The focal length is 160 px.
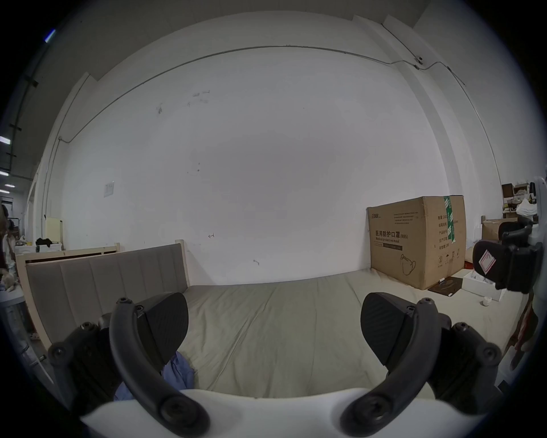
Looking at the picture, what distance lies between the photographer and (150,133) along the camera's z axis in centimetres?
123.9

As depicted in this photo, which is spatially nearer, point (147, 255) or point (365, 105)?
point (147, 255)

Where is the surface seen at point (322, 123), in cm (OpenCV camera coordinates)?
(43.0, -84.6, 122.7)

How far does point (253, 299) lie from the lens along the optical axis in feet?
2.861

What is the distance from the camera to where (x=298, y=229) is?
1190 millimetres

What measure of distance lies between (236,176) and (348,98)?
1387 millimetres

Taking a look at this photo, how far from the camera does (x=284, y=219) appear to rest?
119.3cm

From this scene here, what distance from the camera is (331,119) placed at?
1227 millimetres

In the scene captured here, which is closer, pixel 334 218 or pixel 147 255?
pixel 147 255

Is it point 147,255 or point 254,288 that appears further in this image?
point 254,288

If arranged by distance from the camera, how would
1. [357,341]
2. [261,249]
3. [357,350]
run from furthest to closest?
[261,249] → [357,341] → [357,350]

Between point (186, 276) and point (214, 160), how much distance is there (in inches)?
37.94

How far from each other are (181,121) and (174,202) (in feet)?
2.712

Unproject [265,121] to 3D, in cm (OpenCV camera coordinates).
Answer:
(-7.2, -84.2, 123.0)

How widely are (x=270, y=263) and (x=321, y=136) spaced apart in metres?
1.124

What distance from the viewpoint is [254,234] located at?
1.189 m

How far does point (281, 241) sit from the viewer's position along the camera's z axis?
46.68 inches

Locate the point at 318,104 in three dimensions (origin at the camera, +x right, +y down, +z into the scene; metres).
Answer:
(0.415, -1.079, 1.235)

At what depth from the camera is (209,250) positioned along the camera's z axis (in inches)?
46.65

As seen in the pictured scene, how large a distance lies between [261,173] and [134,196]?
130.0 centimetres

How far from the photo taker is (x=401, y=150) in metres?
1.202

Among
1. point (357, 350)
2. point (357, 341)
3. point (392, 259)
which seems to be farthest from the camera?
point (392, 259)

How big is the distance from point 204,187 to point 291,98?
1.132 metres
